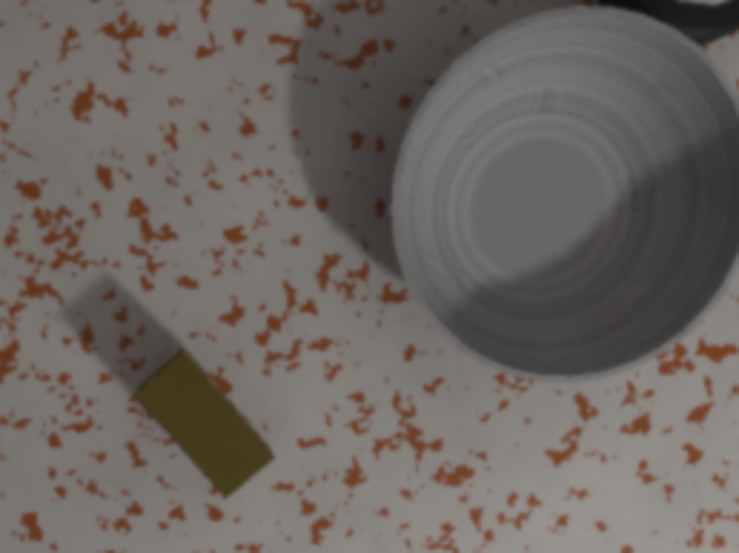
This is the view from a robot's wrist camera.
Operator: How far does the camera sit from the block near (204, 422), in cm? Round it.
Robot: 37cm
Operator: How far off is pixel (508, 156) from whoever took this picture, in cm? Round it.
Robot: 43cm
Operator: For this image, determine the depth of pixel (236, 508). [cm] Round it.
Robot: 40cm
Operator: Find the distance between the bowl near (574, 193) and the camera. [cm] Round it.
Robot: 44cm
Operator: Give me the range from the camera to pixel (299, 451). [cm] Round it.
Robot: 41cm
